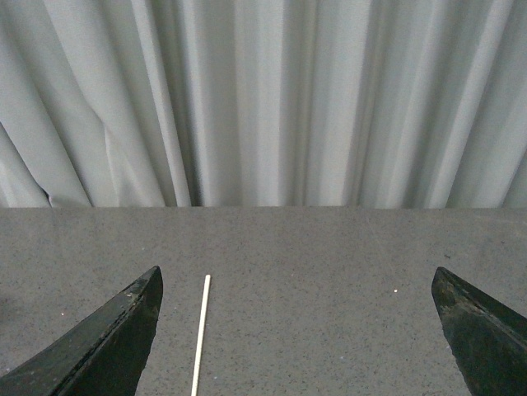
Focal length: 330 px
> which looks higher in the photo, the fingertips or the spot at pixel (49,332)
the fingertips
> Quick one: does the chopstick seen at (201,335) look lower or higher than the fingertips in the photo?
lower
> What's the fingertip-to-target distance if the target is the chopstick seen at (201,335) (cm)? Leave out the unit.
36
